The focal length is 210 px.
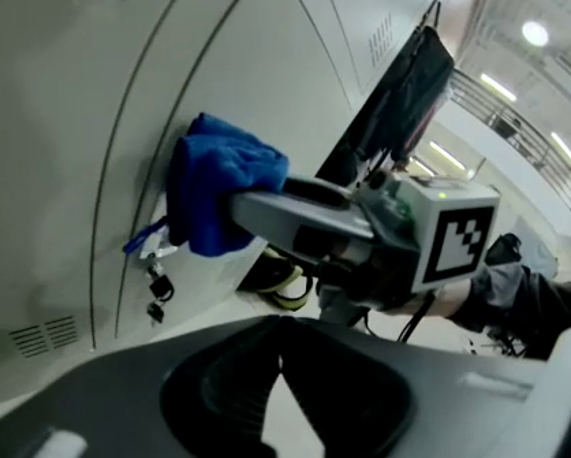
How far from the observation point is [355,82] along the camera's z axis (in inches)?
9.62

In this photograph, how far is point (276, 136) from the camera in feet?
0.680

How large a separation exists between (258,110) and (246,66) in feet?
0.140

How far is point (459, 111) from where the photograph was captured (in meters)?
2.962

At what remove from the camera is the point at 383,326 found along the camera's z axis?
2.537ft

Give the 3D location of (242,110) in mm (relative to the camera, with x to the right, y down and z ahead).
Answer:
(-35, -97, 151)

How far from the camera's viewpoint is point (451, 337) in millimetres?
1106

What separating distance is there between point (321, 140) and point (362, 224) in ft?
0.680

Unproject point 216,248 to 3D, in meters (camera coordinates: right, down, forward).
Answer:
(-0.047, 0.013, 0.135)

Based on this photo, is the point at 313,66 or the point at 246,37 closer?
the point at 246,37

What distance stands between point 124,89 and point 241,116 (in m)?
0.092

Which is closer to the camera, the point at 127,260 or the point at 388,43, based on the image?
the point at 127,260

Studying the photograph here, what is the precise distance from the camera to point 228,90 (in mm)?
128

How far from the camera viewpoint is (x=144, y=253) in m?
0.170

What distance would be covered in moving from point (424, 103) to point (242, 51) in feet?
3.715

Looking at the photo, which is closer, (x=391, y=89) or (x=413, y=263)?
(x=413, y=263)

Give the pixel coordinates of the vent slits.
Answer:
[48, 335]

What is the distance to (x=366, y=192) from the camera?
16.9 cm

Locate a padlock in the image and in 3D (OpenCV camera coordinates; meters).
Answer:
(159, 285), at (-0.131, 0.059, 0.190)
